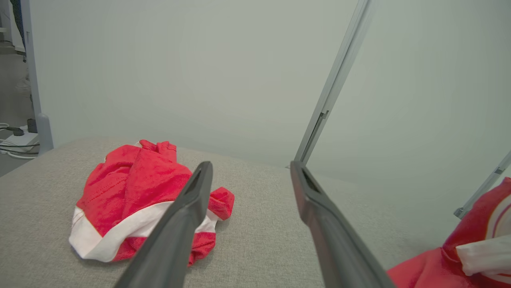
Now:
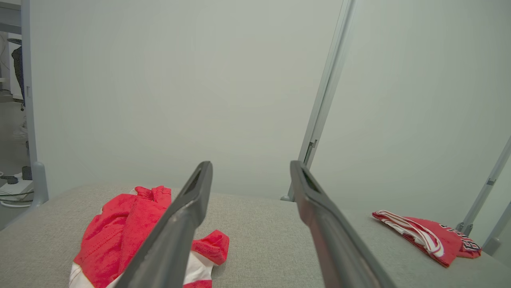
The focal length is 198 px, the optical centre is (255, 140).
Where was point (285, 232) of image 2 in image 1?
[289, 197]
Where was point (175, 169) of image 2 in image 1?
[181, 130]
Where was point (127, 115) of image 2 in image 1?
[132, 70]
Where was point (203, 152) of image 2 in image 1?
[209, 115]
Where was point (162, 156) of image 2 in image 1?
[168, 115]
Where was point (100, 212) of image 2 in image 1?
[103, 160]
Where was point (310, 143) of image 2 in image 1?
[321, 113]
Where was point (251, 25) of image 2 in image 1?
out of view
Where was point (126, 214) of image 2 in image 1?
[130, 164]
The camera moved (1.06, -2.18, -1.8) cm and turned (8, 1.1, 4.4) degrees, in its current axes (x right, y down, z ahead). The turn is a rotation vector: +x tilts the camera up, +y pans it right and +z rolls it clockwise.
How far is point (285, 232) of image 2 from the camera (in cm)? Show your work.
Match in image 1: (289, 197)
Lens distortion: small
Without the rotation = (289, 197) rotated by (-8, -1.1, -4.4) degrees = (292, 225)
Shift in x = 292 - 285 = 7 px, too small to triangulate
Depth by eye ≈ 38.2 cm
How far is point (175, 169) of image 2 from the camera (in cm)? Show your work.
Match in image 1: (181, 130)
Lens distortion: small
Without the rotation = (181, 130) rotated by (-8, -1.1, -4.4) degrees = (177, 164)
Shift in y = 164 - 169 = -5 px, too small to triangulate
Depth by eye ≈ 73.8 cm
